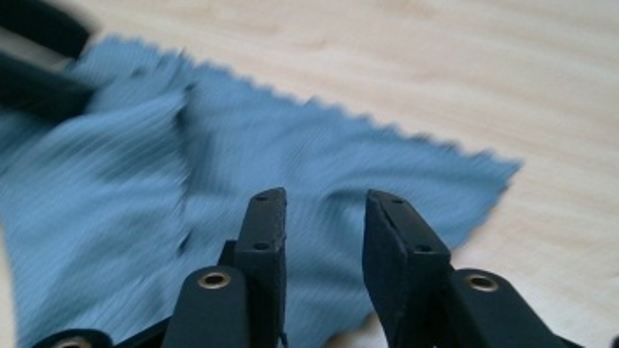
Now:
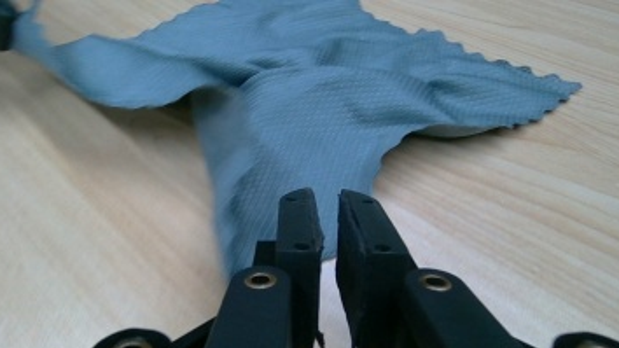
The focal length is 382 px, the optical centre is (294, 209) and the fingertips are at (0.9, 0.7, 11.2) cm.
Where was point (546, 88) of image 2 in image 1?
[479, 175]
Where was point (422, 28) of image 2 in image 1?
[313, 96]
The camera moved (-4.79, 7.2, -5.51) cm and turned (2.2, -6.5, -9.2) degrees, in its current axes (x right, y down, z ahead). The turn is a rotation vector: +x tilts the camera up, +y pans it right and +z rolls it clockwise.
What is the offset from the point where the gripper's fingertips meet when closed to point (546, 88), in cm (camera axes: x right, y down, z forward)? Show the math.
In image 1: (479, 175)
Lens distortion: small
Corrected for the turn = (479, 175) rotated by (-2.2, 6.5, 9.2) degrees = (538, 223)
Parallax in y = 223 − 88 = 135 px
Pixels from centre = 223 − 209 = 14 px
Depth = (focal length × move down − pixels from centre × move ahead) / parallax = (382 × 7.2 − 14 × (-5.51)) / 135 = (2750.4 − (-77.14)) / 135 = 2827.54 / 135 = 20.9 cm
Right of the camera ≈ 13.9 cm
Down from the camera ≈ -6.7 cm
Offset = (right, down, depth) − fingertips = (13.9, -6.7, 20.9) − (0.9, 0.7, 11.2) = (13.0, -7.4, 9.7) cm
If I closed now, would that point be between the fingertips? no
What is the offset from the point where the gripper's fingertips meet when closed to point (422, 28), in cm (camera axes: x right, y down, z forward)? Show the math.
In image 1: (313, 96)
Lens distortion: small
Corrected for the turn = (313, 96) rotated by (-2.2, 6.5, 9.2) degrees = (373, 118)
Parallax in y = 118 − 28 = 90 px
Pixels from centre = 118 − 209 = -91 px
Depth = (focal length × move down − pixels from centre × move ahead) / parallax = (382 × 7.2 − (-91) × (-5.51)) / 90 = (2750.4 − 501.41) / 90 = 2248.99 / 90 = 25.0 cm
Right of the camera = (x − centre x) × depth / focal length = (422 − 294) × 25.0 / 382 = 8.4 cm
Down from the camera = (y − centre y) × depth / focal length = (28 − 209) × 25.0 / 382 = -11.8 cm
Offset = (right, down, depth) − fingertips = (8.4, -11.8, 25.0) − (0.9, 0.7, 11.2) = (7.5, -12.5, 13.8) cm
If I closed now, would that point be between the fingertips? no
